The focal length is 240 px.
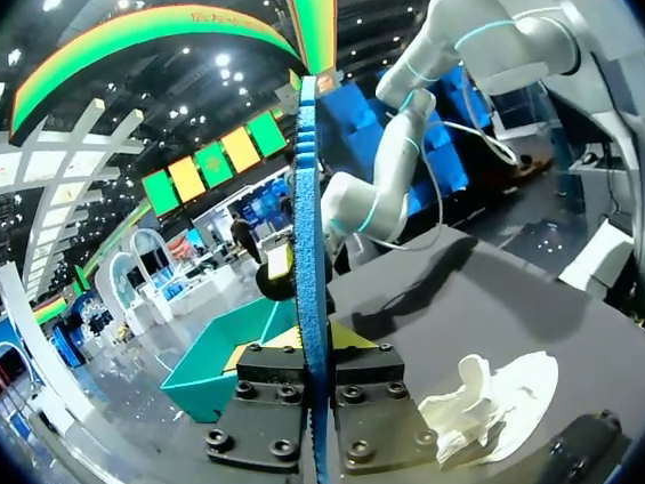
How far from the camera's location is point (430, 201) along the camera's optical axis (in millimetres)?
2289

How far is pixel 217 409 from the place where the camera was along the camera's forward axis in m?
0.409

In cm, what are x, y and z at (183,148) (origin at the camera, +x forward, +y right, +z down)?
(608.5, -426.4, -278.7)

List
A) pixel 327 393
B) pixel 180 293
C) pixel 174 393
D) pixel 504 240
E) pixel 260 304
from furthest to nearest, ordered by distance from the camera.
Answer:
pixel 180 293, pixel 504 240, pixel 260 304, pixel 174 393, pixel 327 393

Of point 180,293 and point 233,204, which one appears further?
point 233,204

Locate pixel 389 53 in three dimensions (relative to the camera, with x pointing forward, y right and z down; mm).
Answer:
(5532, 2032, -5800)

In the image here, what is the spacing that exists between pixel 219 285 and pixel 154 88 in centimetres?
486.3

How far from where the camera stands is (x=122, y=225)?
592.3cm

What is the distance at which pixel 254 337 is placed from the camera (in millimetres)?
770

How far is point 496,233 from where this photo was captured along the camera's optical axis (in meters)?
1.979

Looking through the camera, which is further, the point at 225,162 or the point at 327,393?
the point at 225,162

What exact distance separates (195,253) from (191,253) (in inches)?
6.13

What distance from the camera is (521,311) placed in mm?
326

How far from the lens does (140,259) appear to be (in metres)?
4.946

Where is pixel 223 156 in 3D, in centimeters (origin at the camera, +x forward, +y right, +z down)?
(620.9, -285.9, -241.0)

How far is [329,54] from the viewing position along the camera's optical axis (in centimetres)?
454.2

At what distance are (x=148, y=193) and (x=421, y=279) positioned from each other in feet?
25.509

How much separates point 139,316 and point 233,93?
246.76 inches

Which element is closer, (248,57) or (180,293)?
(248,57)

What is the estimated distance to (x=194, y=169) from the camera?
20.217 ft

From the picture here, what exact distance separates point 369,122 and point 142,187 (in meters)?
7.412

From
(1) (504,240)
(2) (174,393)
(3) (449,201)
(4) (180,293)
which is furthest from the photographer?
(4) (180,293)

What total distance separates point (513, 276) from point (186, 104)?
669.7 cm
